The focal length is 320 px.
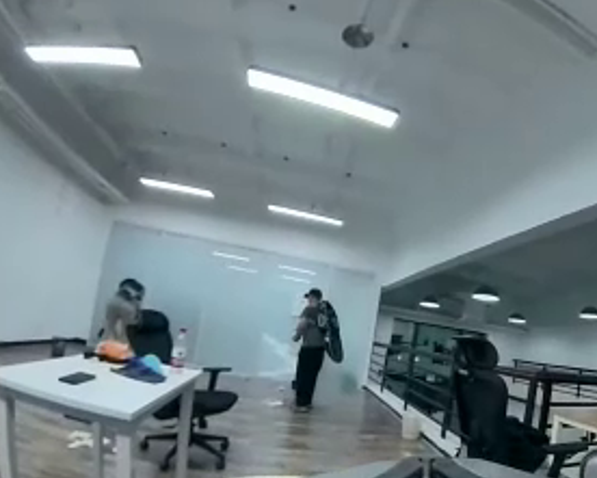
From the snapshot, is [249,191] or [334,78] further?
[249,191]

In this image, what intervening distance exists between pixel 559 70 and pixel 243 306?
19.233 ft

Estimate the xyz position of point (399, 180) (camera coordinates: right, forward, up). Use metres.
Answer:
(1.628, 5.394, 1.024)

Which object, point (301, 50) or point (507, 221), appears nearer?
point (507, 221)

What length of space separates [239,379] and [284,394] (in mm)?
1106

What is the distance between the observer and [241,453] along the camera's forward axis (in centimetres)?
247.1

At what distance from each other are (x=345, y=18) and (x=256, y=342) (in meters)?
5.19

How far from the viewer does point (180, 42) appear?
365.6 centimetres

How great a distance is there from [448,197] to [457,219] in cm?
51.1

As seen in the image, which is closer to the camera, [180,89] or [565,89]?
[565,89]

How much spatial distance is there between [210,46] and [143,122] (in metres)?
2.53

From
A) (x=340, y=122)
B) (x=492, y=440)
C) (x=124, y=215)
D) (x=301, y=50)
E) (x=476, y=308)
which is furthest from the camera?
(x=124, y=215)

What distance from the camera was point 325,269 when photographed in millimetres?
6404

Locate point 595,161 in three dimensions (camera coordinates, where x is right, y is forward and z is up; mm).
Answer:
(1907, 1606, 639)

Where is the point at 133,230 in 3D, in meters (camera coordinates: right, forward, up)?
(-3.148, 6.505, 0.224)

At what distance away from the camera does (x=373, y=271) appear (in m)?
6.42

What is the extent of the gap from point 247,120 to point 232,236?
233.9cm

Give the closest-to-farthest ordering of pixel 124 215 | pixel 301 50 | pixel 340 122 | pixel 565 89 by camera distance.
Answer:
pixel 565 89 < pixel 301 50 < pixel 340 122 < pixel 124 215

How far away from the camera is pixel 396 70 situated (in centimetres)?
320.0

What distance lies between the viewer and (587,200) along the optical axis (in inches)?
63.98

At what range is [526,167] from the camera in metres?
2.43

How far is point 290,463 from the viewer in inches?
91.74

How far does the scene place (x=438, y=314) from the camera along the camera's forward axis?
5537 millimetres
